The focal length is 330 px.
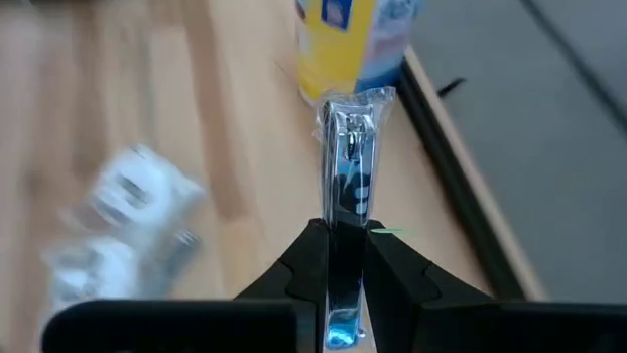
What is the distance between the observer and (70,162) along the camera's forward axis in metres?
0.329

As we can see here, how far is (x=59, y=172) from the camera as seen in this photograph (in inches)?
12.73

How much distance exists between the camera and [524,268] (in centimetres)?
29.8

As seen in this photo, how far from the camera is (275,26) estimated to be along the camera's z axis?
423 millimetres

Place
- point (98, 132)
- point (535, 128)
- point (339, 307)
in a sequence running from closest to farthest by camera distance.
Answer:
point (339, 307), point (98, 132), point (535, 128)

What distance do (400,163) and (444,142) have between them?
54 millimetres

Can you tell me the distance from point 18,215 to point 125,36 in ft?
0.774

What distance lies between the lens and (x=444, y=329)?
0.050 meters

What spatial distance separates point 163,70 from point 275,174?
0.192 meters

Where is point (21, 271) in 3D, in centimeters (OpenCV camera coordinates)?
(-25.4, 8.3, 28.3)

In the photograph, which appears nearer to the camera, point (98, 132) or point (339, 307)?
point (339, 307)

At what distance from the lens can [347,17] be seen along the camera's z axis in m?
0.250

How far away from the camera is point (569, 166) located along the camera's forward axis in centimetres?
115.6

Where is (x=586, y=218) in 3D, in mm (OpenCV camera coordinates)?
(906, 139, 1078)

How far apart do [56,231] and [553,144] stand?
1440 millimetres

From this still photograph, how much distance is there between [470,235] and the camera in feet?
1.032

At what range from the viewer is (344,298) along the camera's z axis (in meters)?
0.103

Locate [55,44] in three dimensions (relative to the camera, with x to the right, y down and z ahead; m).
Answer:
(-0.311, -0.159, 0.393)

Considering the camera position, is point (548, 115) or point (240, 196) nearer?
point (240, 196)

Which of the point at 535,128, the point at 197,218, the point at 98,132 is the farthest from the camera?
the point at 535,128

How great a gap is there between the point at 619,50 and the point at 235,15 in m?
1.769

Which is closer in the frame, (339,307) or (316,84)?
(339,307)

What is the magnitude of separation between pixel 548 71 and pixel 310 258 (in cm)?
166.7
